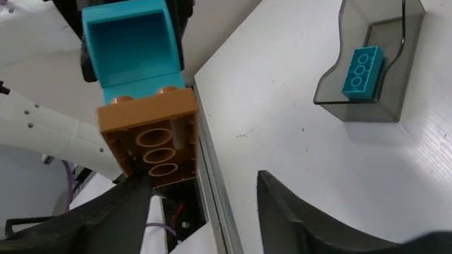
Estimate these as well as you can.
<question>Please estimate the fingertips' distance from the orange-brown brick @ (151, 141). A rough figure will do.</question>
<answer>Approximately 4 centimeters</answer>
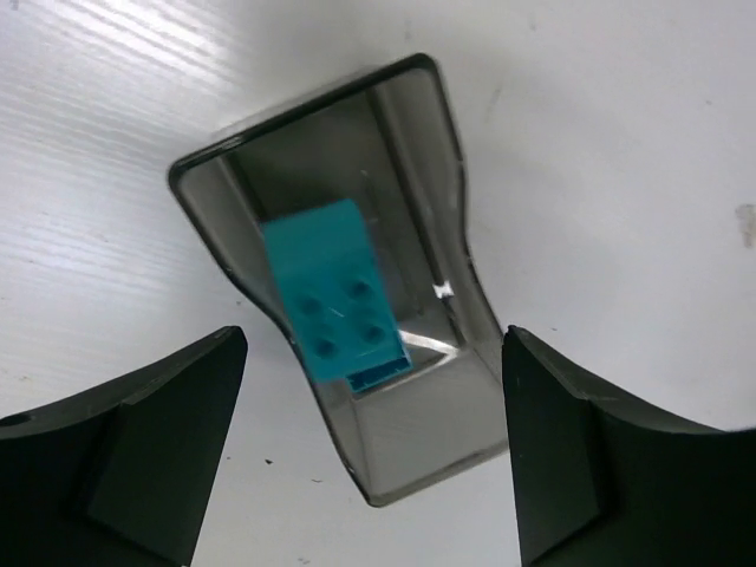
<question>Please estimate the fingertips' distance from the smoky dark-grey translucent plastic box @ (414, 155). A rough figure will do.</question>
<answer>Approximately 9 centimeters</answer>
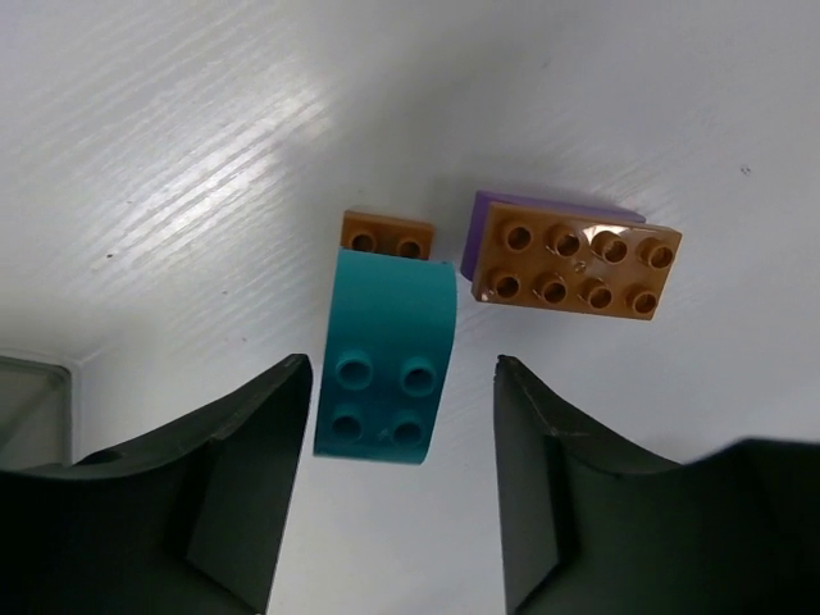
<question>Please estimate the fingertips' distance from the orange-brown lego @ (577, 270). A rough figure will do.</question>
<answer>Approximately 7 centimeters</answer>
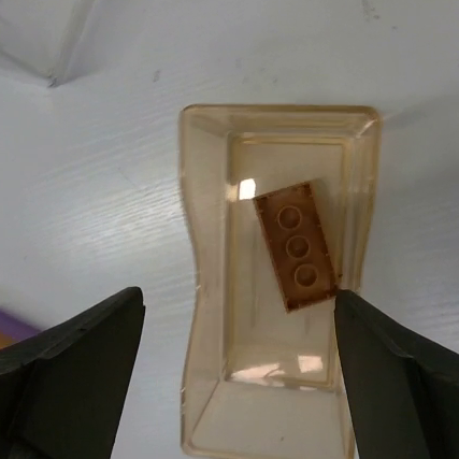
<question>Please estimate the fingertips' distance from the orange-brown lego @ (298, 246). A rough figure will do.</question>
<answer>Approximately 8 centimeters</answer>
